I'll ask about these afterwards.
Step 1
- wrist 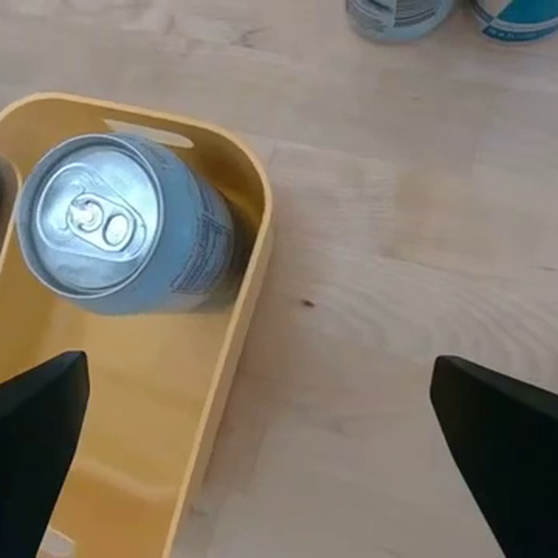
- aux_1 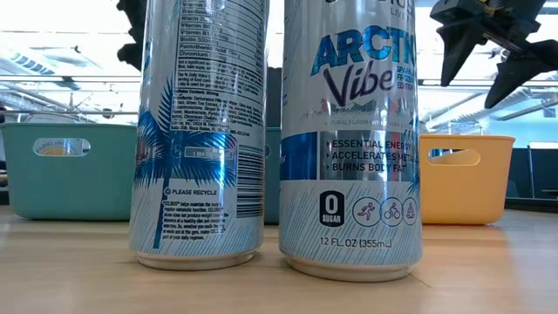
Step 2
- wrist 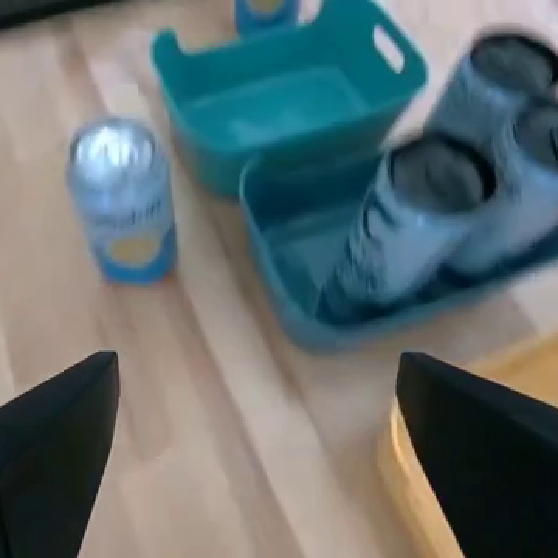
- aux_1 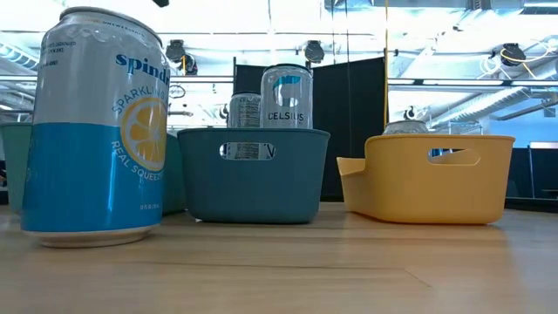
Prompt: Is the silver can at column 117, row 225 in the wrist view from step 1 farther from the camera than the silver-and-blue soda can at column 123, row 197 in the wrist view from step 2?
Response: No

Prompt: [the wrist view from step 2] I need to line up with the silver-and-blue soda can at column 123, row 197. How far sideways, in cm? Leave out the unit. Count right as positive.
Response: -6.6

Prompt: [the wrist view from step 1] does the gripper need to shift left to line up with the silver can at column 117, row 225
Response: Yes

